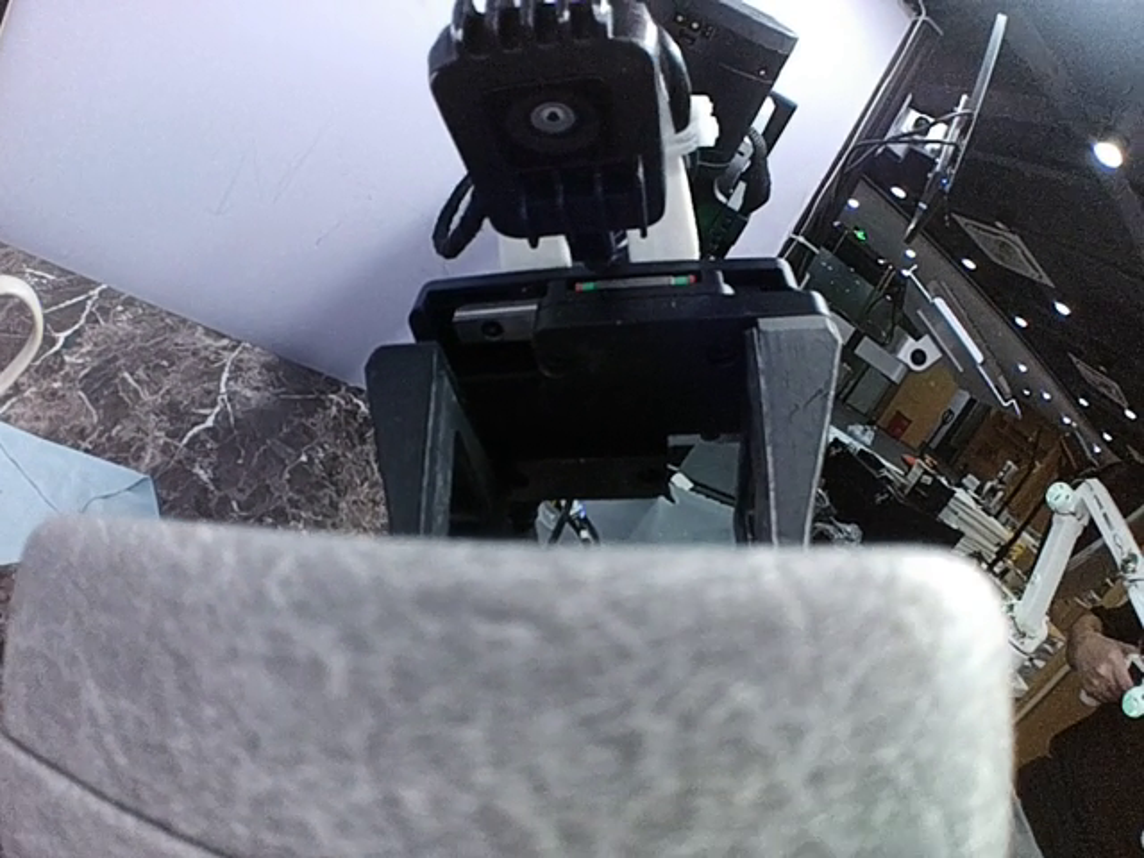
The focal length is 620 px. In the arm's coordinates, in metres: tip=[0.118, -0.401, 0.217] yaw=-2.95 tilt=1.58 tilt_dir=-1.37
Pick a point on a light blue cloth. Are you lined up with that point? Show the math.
Light blue cloth: at (49, 481)
Spot straight below the gripper: below the picture
Offset right in the picture ≈ -0.261 m
Offset up in the picture ≈ 0.191 m
Picture right, in the arm's axes = (cos(yaw), sin(yaw)) = (cos(-2.95), sin(-2.95)) = (-0.982, -0.190)
Picture up, in the arm's axes = (-sin(yaw), cos(yaw)) = (0.190, -0.982)
Move = offset right × picture right + offset up × picture up = -0.261 × (-0.982, -0.190) + 0.191 × (0.190, -0.982) = (0.293, -0.138) m
Goal = tip + move = (0.118, -0.401) + (0.293, -0.138) = (0.411, -0.539) m
Distance to move = √(0.293² + (-0.138)²) = 0.324 m
Lined up (within 0.02 m)? 0.324 ≥ 0.02, so no
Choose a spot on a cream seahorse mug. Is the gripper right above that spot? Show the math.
Cream seahorse mug: at (25, 356)
Spot straight below the gripper: below the picture
Offset right in the picture ≈ -0.285 m
Offset up in the picture ≈ 0.189 m
Picture right, in the arm's axes = (cos(yaw), sin(yaw)) = (cos(-2.95), sin(-2.95)) = (-0.982, -0.190)
Picture up, in the arm's axes = (-sin(yaw), cos(yaw)) = (0.190, -0.982)
Move = offset right × picture right + offset up × picture up = -0.285 × (-0.982, -0.190) + 0.189 × (0.190, -0.982) = (0.316, -0.131) m
Goal = tip + move = (0.118, -0.401) + (0.316, -0.131) = (0.434, -0.532) m
Distance to move = √(0.316² + (-0.131)²) = 0.342 m
Lined up (within 0.02 m)? 0.342 ≥ 0.02, so no
